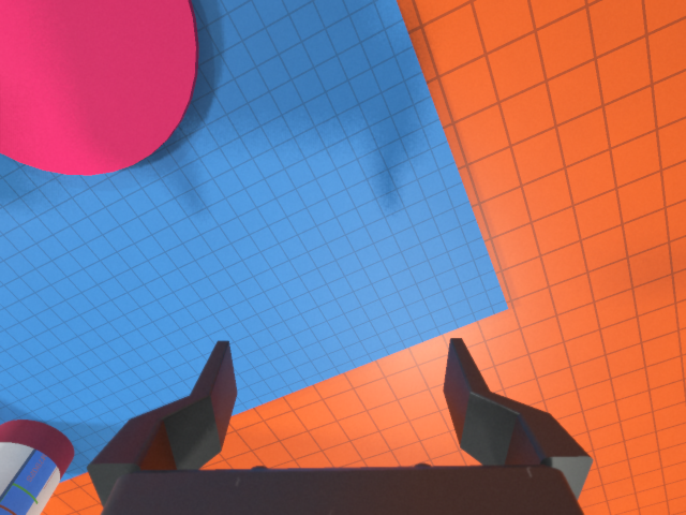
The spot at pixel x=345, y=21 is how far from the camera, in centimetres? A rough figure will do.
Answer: 15
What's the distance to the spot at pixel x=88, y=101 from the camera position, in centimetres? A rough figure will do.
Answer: 16
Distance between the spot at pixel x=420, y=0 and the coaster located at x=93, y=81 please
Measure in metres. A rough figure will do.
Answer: 0.12
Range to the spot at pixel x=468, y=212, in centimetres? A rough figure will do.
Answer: 19
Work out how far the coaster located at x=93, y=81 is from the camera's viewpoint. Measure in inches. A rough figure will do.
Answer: 6
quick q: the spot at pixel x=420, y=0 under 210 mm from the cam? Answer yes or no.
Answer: Yes.
